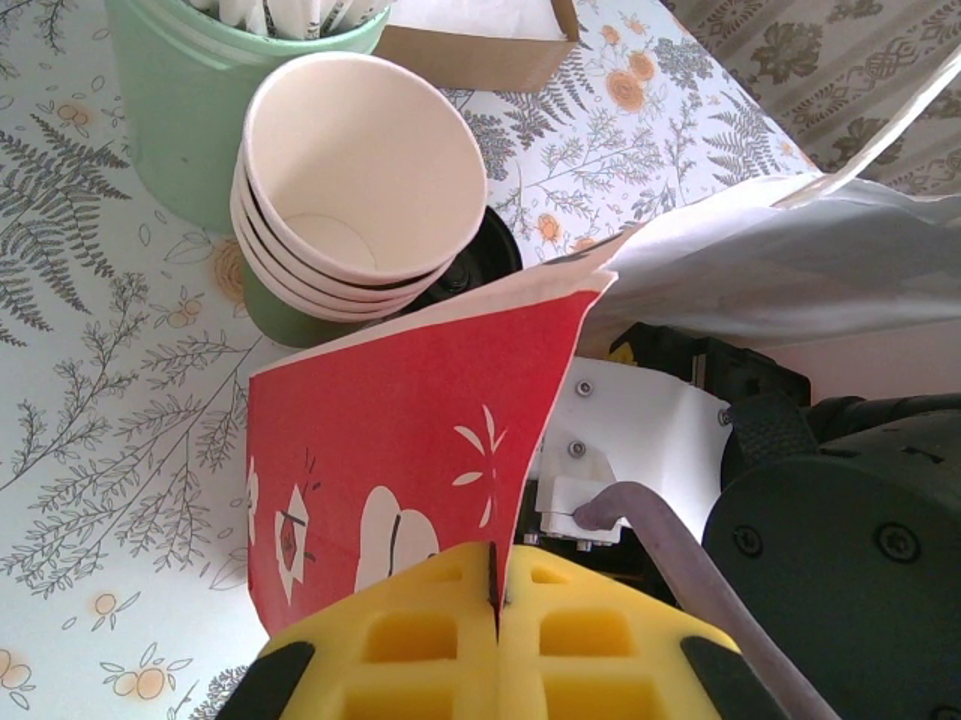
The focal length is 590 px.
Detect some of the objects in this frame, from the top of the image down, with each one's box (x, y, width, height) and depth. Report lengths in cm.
- cardboard box: [374, 0, 206, 93]; 39.4 cm
- green bucket: [107, 0, 280, 232]; 22.0 cm
- white paper cup: [242, 52, 245, 234]; 26.6 cm
- white paper cup: [231, 196, 185, 125]; 22.1 cm
- black plastic lid: [402, 207, 121, 107]; 38.5 cm

